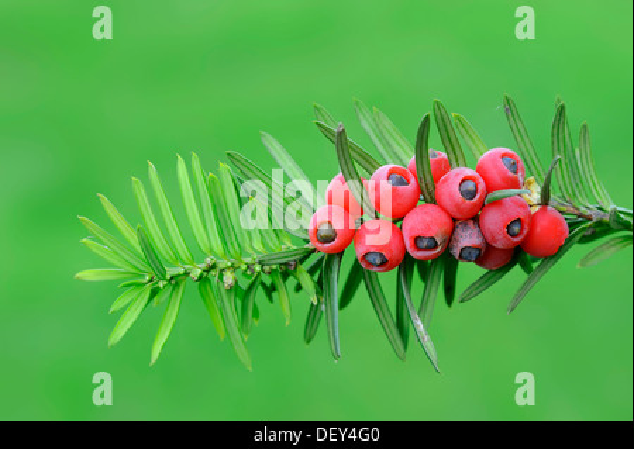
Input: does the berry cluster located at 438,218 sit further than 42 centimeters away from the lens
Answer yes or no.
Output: No
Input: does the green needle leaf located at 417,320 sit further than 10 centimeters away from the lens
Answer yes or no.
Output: Yes
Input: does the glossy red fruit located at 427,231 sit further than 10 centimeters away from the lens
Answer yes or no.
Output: Yes
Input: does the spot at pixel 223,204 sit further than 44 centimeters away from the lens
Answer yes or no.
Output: No
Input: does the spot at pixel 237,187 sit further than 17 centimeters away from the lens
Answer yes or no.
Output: Yes
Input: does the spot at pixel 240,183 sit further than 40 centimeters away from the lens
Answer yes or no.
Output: No
